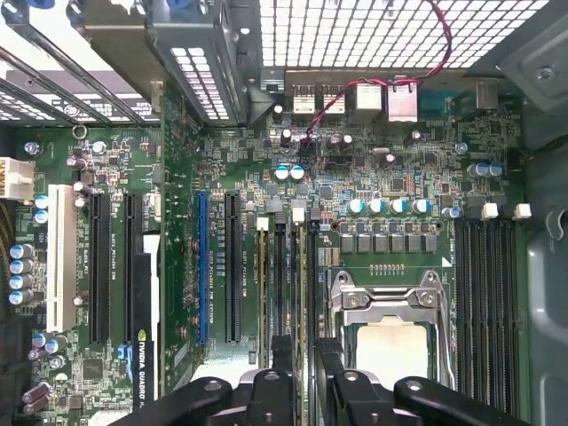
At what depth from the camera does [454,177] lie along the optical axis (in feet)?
0.734

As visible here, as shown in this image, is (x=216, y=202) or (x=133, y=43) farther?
(x=216, y=202)

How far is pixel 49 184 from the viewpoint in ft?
0.709

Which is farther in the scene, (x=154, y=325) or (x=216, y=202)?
(x=216, y=202)

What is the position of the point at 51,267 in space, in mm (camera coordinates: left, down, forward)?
(133, 28, 201)

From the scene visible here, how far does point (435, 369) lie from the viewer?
215mm

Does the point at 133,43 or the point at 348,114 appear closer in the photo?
the point at 133,43

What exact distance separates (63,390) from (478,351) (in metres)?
0.257

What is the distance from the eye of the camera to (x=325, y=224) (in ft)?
0.722

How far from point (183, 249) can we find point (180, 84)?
7.7cm

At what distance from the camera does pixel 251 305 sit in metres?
0.217

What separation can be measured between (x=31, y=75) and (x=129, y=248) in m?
0.103

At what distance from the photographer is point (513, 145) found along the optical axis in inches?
8.89

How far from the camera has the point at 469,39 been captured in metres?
0.159

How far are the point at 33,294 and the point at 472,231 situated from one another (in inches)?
10.83

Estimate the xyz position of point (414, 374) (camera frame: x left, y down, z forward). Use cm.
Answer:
(-8.0, 9.4, 21.1)

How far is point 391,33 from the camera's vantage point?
154 mm
